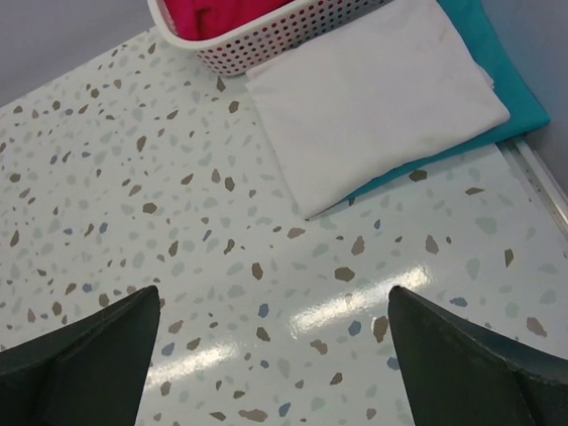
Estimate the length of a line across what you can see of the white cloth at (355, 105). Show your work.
Physical size ≈ 22.3 cm
Edge pixels: (273, 146), (468, 51)
Size in pixels = sqrt((468 - 273)^2 + (146 - 51)^2) = 217 px
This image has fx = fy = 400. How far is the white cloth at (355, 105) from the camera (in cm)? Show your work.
Depth = focal length * physical size / size in pixels = 400 * 22.3 / 217 = 41.1 cm
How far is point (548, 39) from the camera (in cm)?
36.1
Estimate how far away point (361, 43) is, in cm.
44.5
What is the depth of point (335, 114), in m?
0.438
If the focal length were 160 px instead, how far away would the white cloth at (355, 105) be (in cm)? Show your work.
Depth = focal length * physical size / size in pixels = 160 * 22.3 / 217 = 16.4 cm
